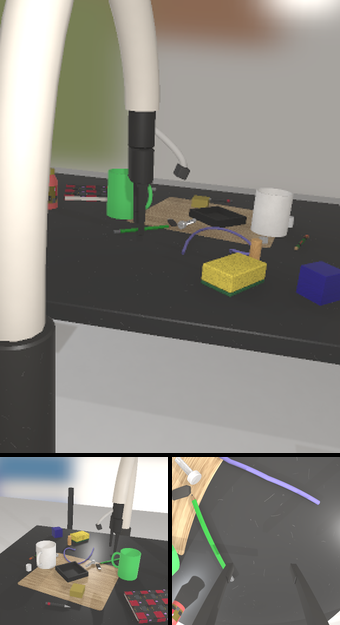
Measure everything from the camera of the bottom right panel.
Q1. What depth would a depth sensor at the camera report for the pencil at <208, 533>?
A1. 14.3 cm

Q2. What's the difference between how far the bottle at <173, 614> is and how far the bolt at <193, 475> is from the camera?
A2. 9.0 cm

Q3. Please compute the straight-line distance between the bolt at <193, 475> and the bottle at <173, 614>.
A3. 33.8 cm

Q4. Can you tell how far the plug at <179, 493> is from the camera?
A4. 12.2 cm

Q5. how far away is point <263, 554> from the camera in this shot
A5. 15.6 cm

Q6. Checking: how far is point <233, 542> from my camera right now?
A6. 15.2 cm

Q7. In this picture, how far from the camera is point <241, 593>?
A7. 18.8 cm

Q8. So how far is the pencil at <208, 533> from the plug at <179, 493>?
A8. 7.8 cm

